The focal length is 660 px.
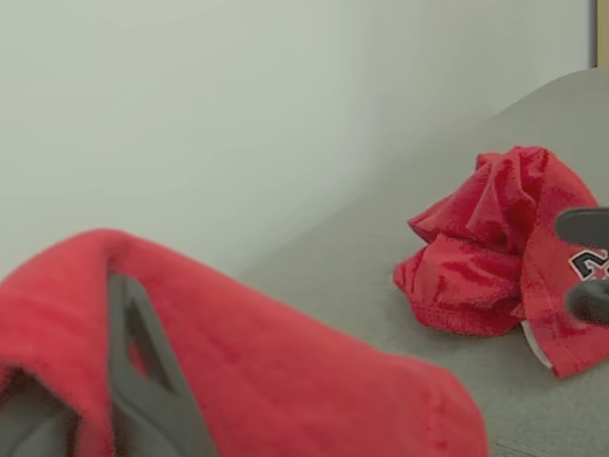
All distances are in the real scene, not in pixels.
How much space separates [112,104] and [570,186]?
1.871 feet

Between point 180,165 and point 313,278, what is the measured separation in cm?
36.3

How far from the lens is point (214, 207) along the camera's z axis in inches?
40.87

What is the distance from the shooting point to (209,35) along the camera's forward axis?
983 mm

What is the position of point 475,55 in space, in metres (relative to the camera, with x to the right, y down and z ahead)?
(0.354, -0.374, 1.593)

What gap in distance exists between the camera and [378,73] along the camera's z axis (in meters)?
1.321

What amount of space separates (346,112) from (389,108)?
0.442 ft

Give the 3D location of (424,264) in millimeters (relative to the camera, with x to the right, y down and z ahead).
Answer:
(91, 29, 571)

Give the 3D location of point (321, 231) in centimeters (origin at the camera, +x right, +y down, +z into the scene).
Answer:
(1.8, 0.4, 83.1)

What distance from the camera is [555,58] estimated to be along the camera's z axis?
1.916m

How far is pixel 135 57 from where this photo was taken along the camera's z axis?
88.2 cm

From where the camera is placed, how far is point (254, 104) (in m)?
1.076

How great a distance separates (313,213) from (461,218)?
0.651 meters

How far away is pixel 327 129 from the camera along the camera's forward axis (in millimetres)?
1230

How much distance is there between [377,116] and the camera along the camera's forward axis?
1.339m

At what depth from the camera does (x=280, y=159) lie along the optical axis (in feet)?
3.752

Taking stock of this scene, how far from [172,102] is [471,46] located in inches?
33.42
